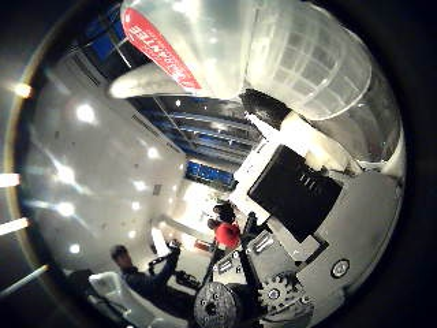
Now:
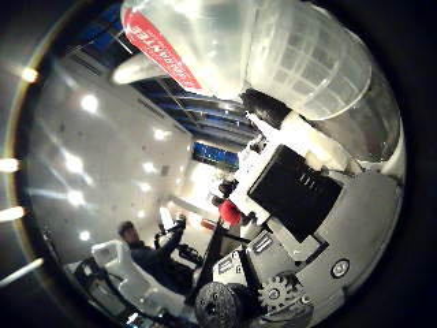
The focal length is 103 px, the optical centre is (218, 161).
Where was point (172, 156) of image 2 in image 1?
[165, 175]
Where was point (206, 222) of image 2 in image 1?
[201, 243]
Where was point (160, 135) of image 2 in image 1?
[153, 153]
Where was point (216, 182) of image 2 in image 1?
[210, 202]
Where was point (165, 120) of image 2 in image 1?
[159, 138]
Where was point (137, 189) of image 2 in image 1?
[128, 208]
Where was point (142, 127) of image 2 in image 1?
[136, 144]
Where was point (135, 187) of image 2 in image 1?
[126, 206]
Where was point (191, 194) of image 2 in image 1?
[184, 215]
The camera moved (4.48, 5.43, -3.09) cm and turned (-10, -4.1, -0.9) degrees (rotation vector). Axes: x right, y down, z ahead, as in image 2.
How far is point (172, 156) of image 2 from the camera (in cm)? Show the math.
Same point in image 1: (165, 175)
Lens distortion: small
Without the rotation = (165, 175) rotated by (10, 4.1, 0.9) degrees = (174, 156)
Parallax in x = 174 - 172 = 2 px, too small to triangulate
Depth: about 509.1 cm
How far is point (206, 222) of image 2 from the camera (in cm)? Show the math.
Same point in image 1: (201, 243)
Lens distortion: too large to triangulate
Depth: about 573.4 cm
